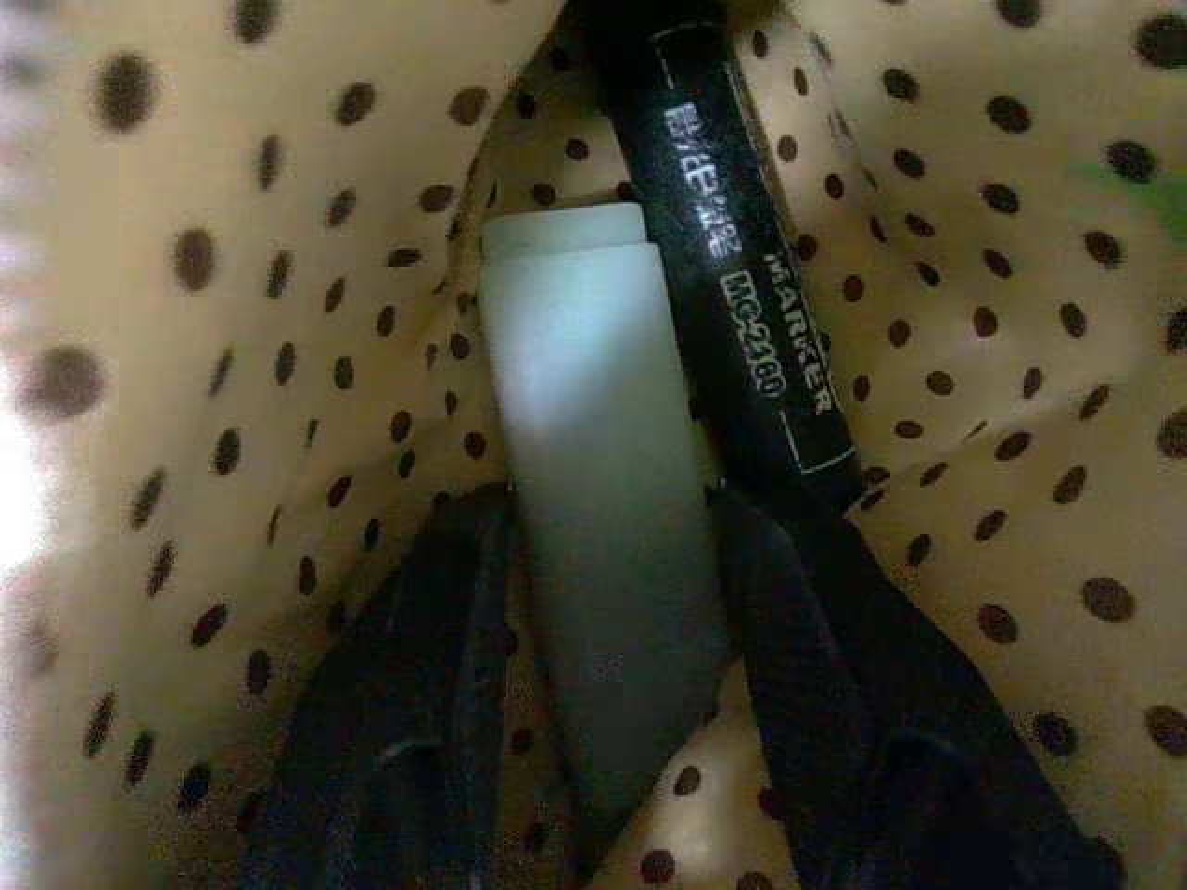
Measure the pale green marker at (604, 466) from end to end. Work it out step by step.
Actual size ≈ 7.5 cm
Endpoints: (558, 211), (660, 767)
Size in pixels = √((660 - 558)² + (767 - 211)²) = 565 px
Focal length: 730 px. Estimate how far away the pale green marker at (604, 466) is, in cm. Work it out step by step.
Distance = focal length · actual size / size in pixels = 730 · 7.5 / 565 = 9.7 cm
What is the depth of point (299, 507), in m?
0.076
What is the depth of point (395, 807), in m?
0.060
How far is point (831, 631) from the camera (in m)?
0.068
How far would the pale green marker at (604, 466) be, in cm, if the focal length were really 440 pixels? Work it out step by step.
Distance = focal length · actual size / size in pixels = 440 · 7.5 / 565 = 5.8 cm
